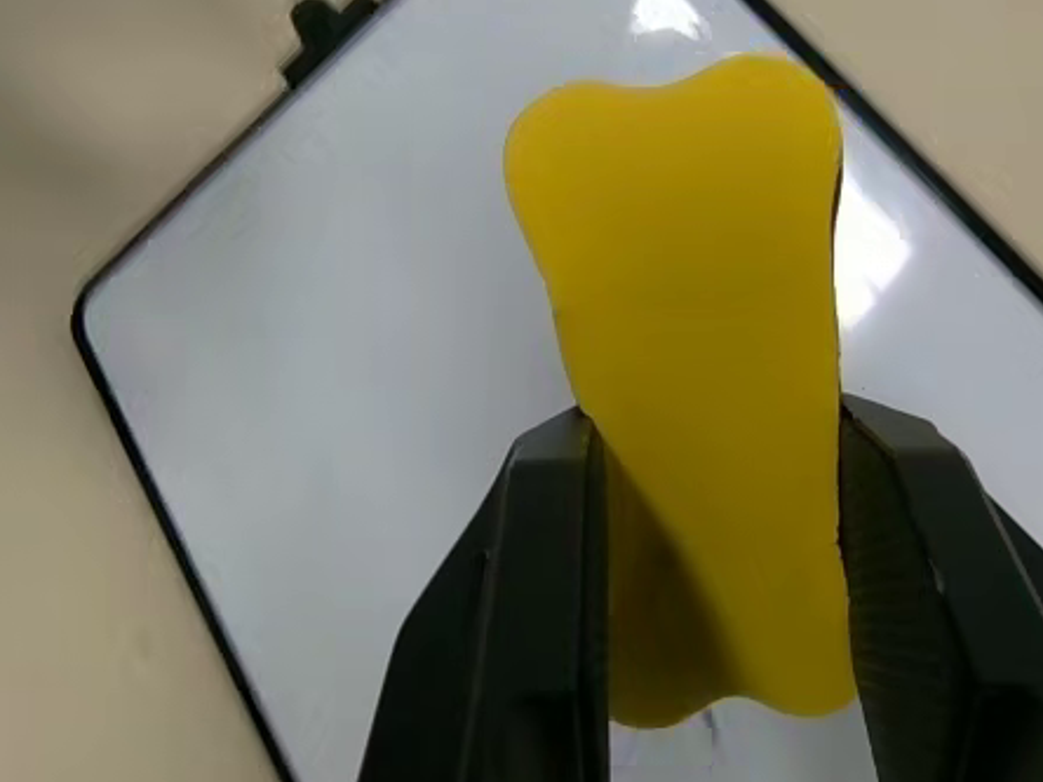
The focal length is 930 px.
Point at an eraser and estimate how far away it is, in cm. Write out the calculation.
Position in the image: (696, 353)
Edge pixels: (662, 85), (750, 698)
Span in pixels = sqrt((750 - 662)^2 + (698 - 85)^2) = 619 px
True span: about 6.2 cm
Distance = focal length * true span / span in pixels = 930 * 6.2 / 619 = 9.3 cm
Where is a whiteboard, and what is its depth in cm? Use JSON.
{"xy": [334, 421], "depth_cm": 22.9}
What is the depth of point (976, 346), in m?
0.186
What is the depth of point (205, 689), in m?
0.226
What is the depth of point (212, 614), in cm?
23.1
